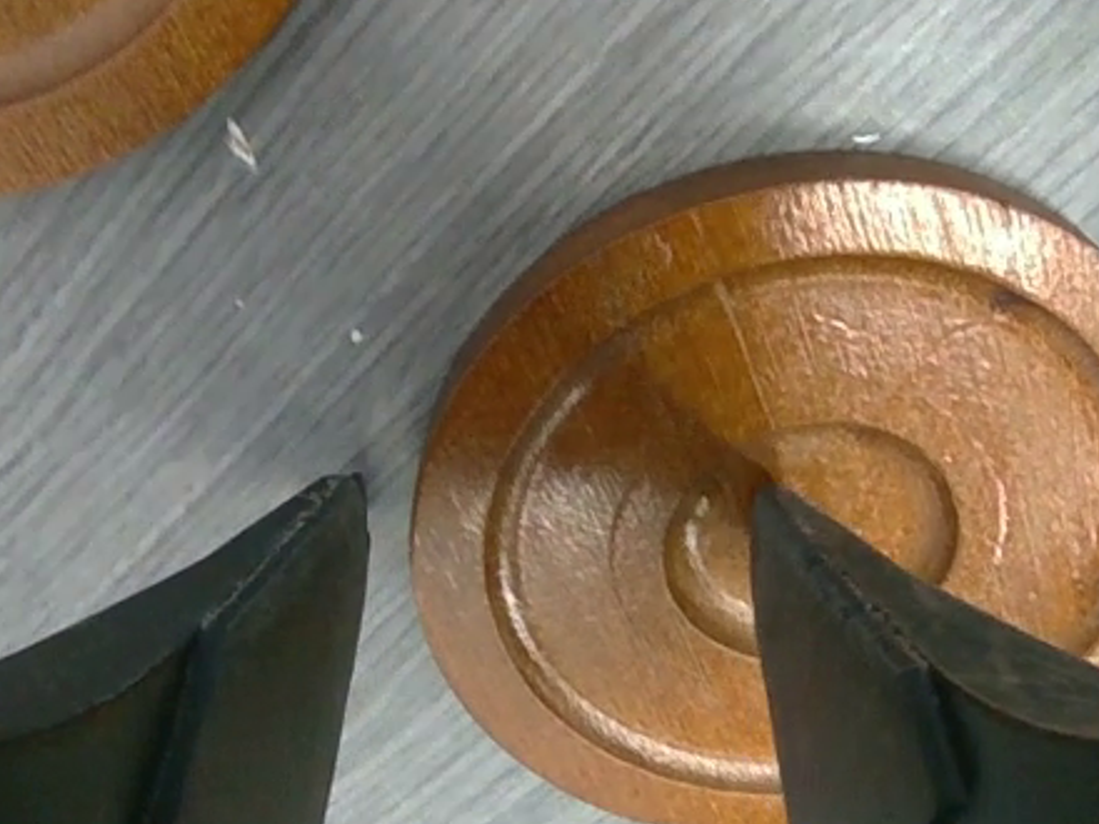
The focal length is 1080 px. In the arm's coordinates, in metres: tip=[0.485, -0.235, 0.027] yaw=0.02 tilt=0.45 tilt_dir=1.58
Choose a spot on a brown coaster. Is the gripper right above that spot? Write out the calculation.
Brown coaster: pixel (825, 318)
Where the gripper would land: (553, 498)
Gap right in the image ≈ 0.035 m
Gap up in the image ≈ 0.028 m
Image right, in the arm's axes = (cos(yaw), sin(yaw)) = (cos(0.02), sin(0.02)) = (1.000, 0.020)
Image up, in the arm's axes = (-sin(yaw), cos(yaw)) = (-0.020, 1.000)
Move = gap right × image right + gap up × image up = 0.035 × (1.000, 0.020) + 0.028 × (-0.020, 1.000) = (0.034, 0.029) m
Goal = tip + move = (0.485, -0.235) + (0.034, 0.029) = (0.519, -0.206) m
Length of the move = √(0.034² + 0.029²) = 0.045 m
Lined up (within 0.02 m)? 0.045 ≥ 0.02, so no
